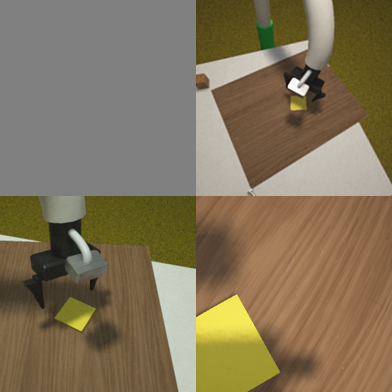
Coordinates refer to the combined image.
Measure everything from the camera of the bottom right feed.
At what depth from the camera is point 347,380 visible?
181 mm

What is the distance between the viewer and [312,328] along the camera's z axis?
17.4 cm

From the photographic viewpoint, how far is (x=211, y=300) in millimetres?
152

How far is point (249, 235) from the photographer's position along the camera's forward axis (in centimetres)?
16.6

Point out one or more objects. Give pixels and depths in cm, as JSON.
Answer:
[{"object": "tile", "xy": [220, 355], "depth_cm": 14.3}]

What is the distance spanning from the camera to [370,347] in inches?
7.51

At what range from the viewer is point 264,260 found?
0.17 meters
